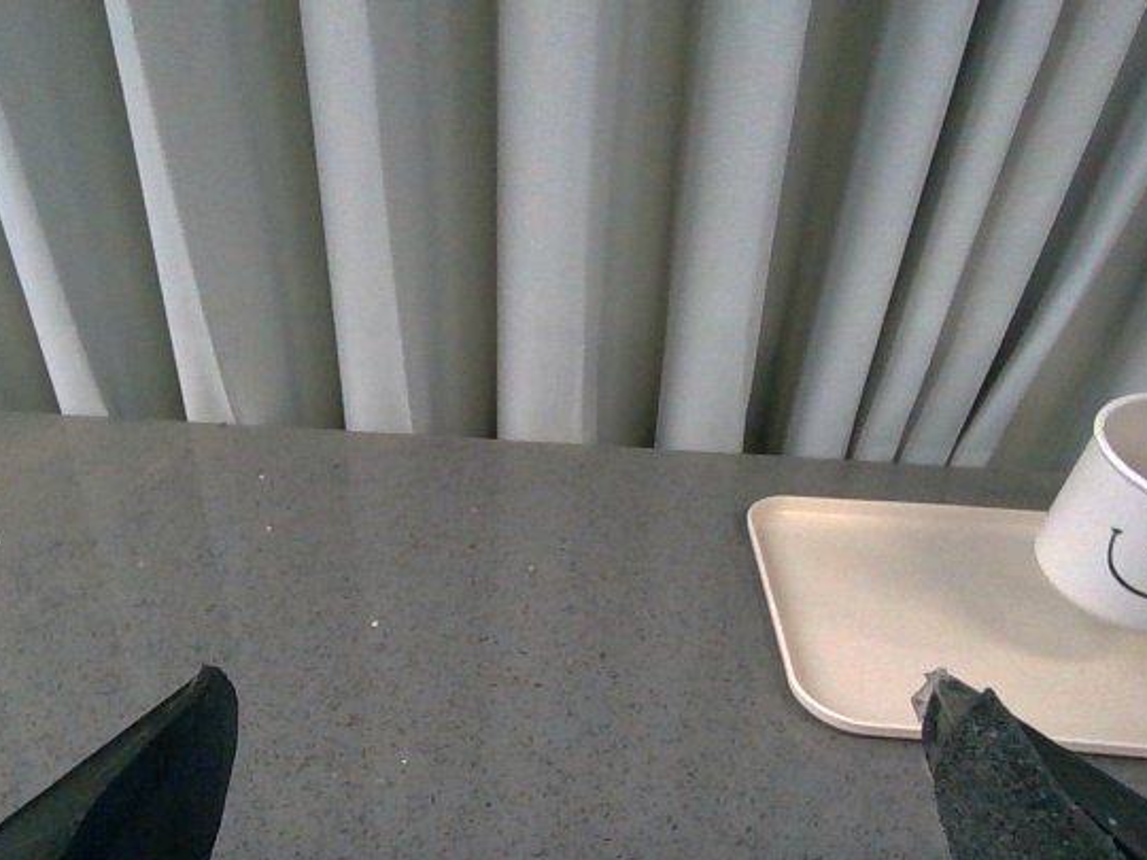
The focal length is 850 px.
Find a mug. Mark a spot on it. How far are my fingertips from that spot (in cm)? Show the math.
Where the fingertips would meet: pixel (570, 701), depth ~ 10.2 cm
Mug: pixel (1107, 536), depth ~ 38.8 cm
Ahead = object depth - fingertip depth = 38.8 - 10.2 = 28.6 cm
Right of the fingertips ~ 27.4 cm
Down from the fingertips ~ -1.5 cm
Straight-line distance = sqrt(ahead**2 + right**2 + down**2) = sqrt(28.6**2 + 27.4**2 + (-1.5)**2) = 39.6 cm
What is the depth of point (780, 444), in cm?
71.2
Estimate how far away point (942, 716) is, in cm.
9.5
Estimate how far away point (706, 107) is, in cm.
54.9
